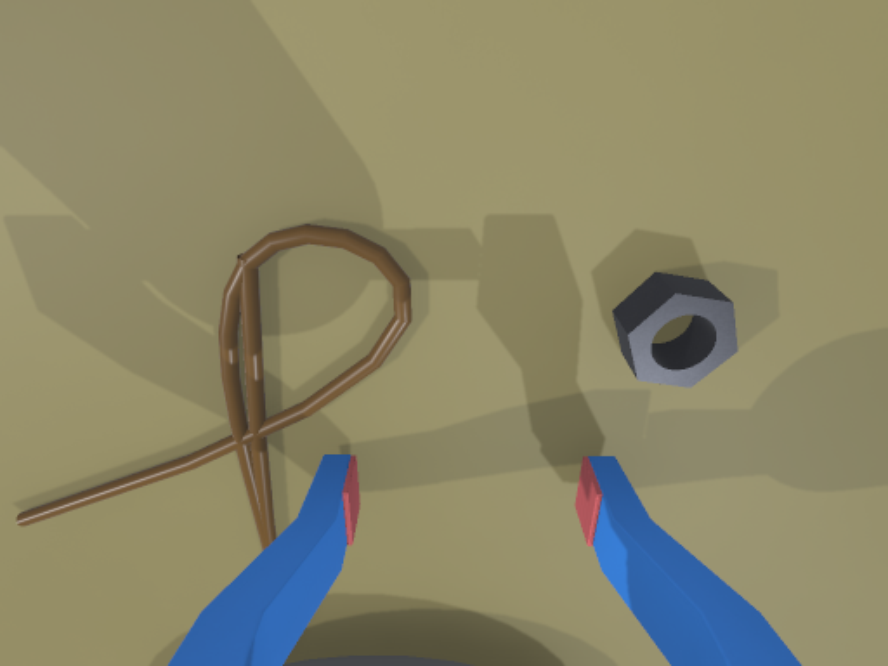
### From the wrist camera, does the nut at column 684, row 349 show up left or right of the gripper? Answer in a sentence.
The lateral correction needed for the nut at column 684, row 349 is to the right.

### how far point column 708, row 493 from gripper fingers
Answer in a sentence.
Right now, point column 708, row 493 is 8.3 cm from the gripper tips.

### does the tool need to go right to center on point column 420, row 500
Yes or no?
no

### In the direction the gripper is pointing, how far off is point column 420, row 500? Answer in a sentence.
Measured along the approach axis, the fingertips are short of point column 420, row 500 by 0.5 cm.

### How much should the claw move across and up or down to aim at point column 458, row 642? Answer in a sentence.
Getting the TCP in line with point column 458, row 642 takes 0.2 cm to the left and 9.8 cm down.

